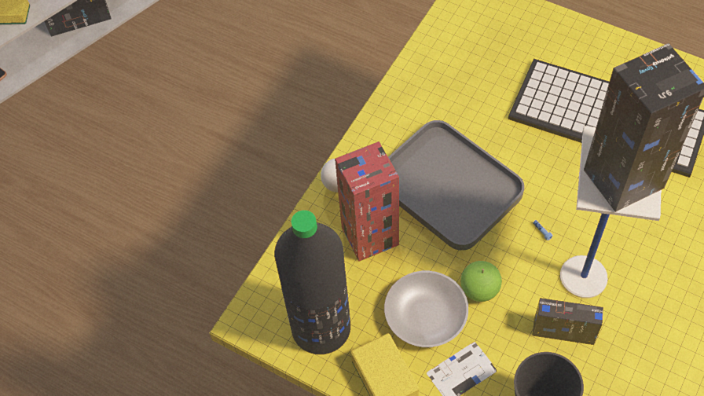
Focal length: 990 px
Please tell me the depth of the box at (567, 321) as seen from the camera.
Close to 1.38 m.
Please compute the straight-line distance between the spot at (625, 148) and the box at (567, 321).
About 0.35 m apart.
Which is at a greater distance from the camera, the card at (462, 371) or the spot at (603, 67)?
the spot at (603, 67)
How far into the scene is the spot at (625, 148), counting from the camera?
1.11 m or so.
